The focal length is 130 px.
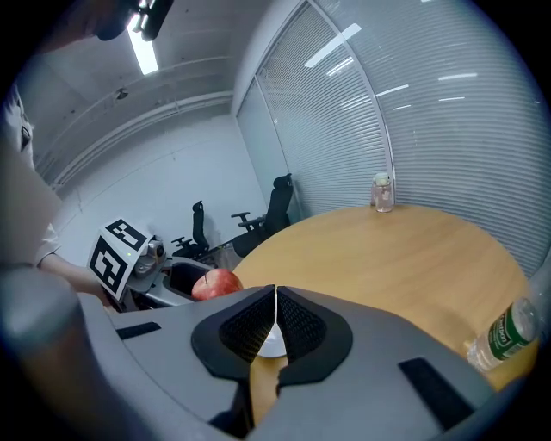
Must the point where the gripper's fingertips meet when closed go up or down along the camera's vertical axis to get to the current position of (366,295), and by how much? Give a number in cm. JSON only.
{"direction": "down", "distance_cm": 11.1}

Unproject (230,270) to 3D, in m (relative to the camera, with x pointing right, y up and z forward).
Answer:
(-0.679, -0.706, 1.785)

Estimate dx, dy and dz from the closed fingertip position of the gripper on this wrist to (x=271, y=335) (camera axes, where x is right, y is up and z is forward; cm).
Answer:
(-0.3, -18.3, 11.4)

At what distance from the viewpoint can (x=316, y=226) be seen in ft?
2.094

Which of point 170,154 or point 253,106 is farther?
point 170,154

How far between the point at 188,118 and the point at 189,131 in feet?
0.987

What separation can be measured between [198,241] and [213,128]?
2125 millimetres

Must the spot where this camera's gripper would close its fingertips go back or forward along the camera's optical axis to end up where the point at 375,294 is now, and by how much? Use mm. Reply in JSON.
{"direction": "forward", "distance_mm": 119}

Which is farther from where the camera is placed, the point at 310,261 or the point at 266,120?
the point at 266,120

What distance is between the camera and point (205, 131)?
2.009 metres

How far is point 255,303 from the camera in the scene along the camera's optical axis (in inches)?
3.16

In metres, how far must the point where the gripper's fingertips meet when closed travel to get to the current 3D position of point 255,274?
0.359

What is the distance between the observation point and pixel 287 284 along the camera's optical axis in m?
0.349

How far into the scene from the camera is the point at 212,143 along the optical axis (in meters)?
2.102

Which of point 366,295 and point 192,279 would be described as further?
point 366,295

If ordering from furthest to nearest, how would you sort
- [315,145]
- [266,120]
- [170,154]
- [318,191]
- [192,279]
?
[170,154] → [266,120] → [318,191] → [315,145] → [192,279]

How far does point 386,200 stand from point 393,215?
8.2cm

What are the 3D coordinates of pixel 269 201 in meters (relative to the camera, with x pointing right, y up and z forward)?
(-0.144, 0.377, 2.437)

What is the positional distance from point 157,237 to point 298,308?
115.55 inches

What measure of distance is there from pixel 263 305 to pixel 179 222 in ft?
8.921

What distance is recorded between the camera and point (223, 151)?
2.202 metres

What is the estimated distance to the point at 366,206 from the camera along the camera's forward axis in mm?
653

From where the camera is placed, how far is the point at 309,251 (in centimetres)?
46.5

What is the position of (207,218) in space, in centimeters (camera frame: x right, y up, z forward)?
(-132.0, 6.8, 233.1)

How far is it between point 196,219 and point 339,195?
2.067 meters

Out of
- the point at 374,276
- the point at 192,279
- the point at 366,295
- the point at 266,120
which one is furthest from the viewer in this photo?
the point at 266,120

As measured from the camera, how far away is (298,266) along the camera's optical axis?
408 mm
